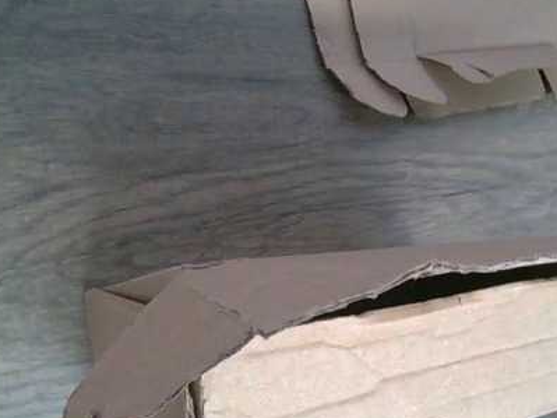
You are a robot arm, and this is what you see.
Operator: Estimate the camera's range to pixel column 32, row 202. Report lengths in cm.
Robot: About 31.8 cm
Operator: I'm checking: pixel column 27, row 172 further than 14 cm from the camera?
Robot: Yes
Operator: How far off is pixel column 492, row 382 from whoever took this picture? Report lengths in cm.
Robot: About 21.7 cm
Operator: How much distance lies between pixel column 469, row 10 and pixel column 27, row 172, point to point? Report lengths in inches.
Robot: About 15.8 in
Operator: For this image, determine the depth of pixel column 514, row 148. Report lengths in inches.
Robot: About 20.4 in
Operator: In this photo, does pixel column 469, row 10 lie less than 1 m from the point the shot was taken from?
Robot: Yes
